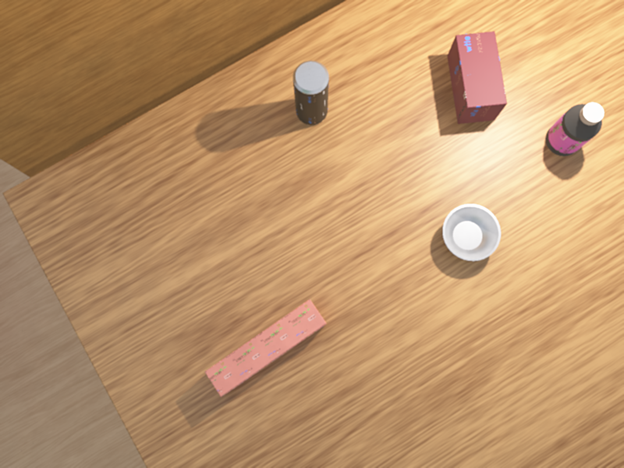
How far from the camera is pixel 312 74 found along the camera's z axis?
3.016ft

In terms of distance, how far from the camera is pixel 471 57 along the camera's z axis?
0.989 metres

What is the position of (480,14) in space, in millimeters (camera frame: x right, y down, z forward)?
(290, -377, 1081)

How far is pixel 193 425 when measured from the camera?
956 mm

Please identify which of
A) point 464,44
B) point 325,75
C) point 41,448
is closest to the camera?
point 325,75

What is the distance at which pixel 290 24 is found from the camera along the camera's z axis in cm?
131.1

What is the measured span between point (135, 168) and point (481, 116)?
0.571 meters

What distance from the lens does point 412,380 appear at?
0.965m

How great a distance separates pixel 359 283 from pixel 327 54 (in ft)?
1.288

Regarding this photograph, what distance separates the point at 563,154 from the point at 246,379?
61.9 centimetres

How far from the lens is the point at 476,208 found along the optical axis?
0.989 metres

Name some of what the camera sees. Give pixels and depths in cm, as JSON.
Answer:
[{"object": "box", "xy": [476, 77], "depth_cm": 98.3}, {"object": "can", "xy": [311, 92], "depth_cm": 91.6}]

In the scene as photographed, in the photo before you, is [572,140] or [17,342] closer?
[572,140]

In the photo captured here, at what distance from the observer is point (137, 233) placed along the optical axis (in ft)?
3.327

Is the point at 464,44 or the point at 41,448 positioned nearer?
the point at 464,44

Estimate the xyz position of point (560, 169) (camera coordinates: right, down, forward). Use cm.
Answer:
(40.5, -10.5, 102.6)

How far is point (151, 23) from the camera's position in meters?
1.049

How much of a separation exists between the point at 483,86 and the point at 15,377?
5.279ft
